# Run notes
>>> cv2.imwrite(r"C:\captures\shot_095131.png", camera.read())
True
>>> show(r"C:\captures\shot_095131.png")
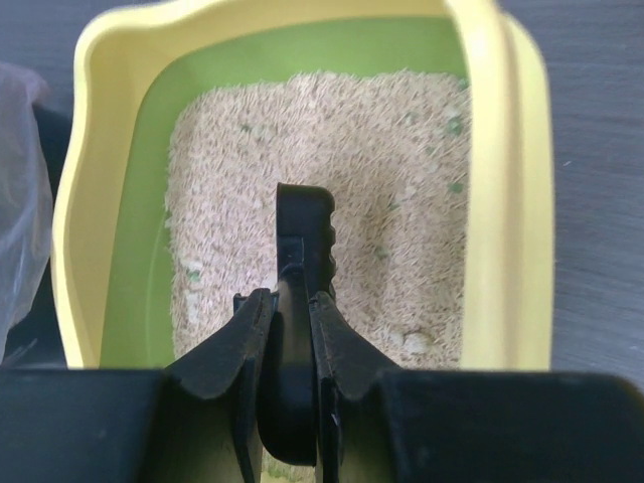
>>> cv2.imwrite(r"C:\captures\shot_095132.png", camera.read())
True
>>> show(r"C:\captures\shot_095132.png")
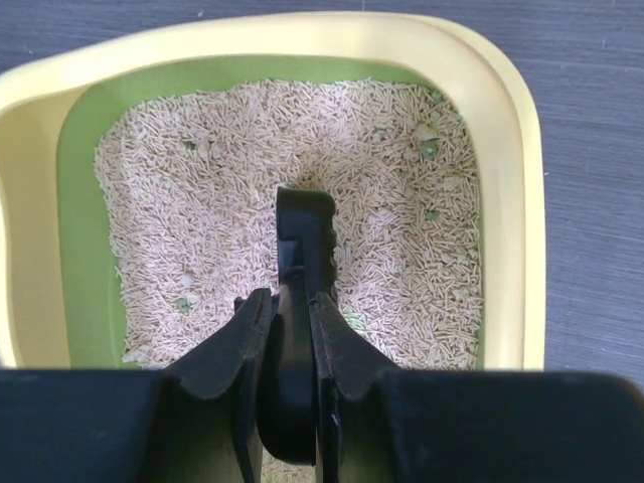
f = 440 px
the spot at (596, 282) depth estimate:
0.282 m.
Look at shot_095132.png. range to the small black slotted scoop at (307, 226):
0.193 m.
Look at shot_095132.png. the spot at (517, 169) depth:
0.151 m.
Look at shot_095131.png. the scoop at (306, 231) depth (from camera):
0.194 m.
